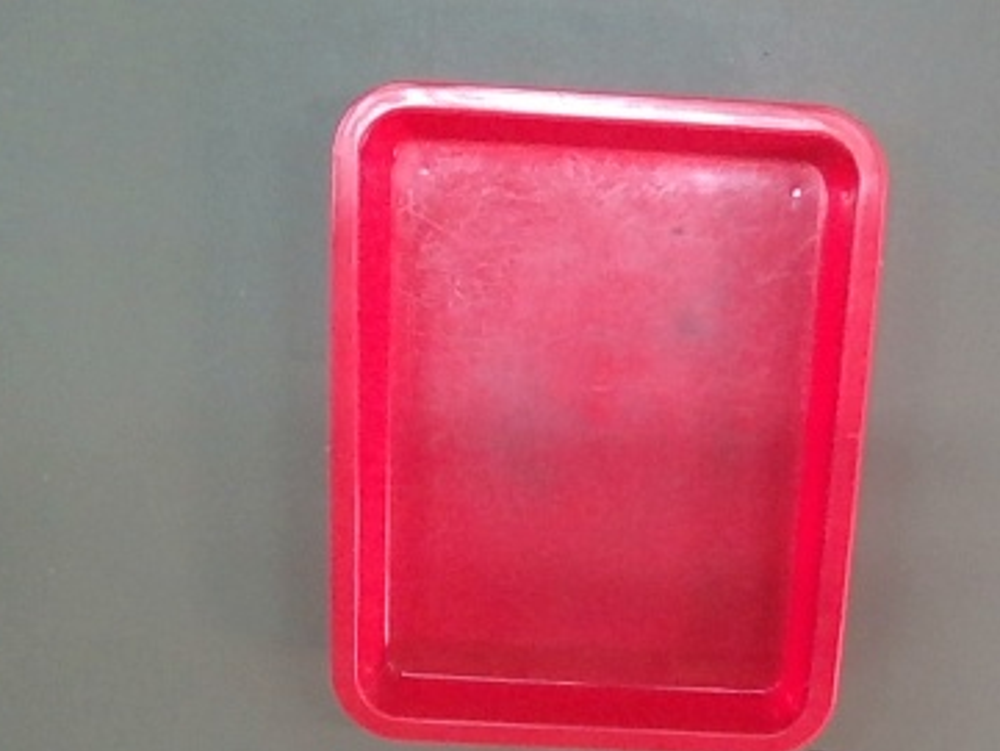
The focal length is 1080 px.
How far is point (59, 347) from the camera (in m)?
0.554
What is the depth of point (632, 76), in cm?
53.1
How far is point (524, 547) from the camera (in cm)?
57.4
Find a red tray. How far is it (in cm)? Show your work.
Location: (602, 328)
Edge pixels: (575, 745), (613, 98)
Size in pixels = √((613 - 575)² + (745 - 98)²) = 648 px
True size ≈ 33.1 cm
Depth = focal length × true size / size in pixels = 1080 × 33.1 / 648 = 55.2 cm
